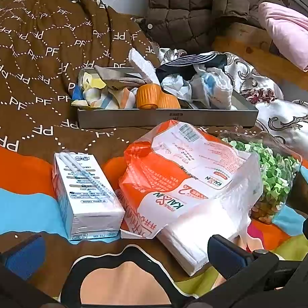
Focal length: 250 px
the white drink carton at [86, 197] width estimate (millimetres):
59
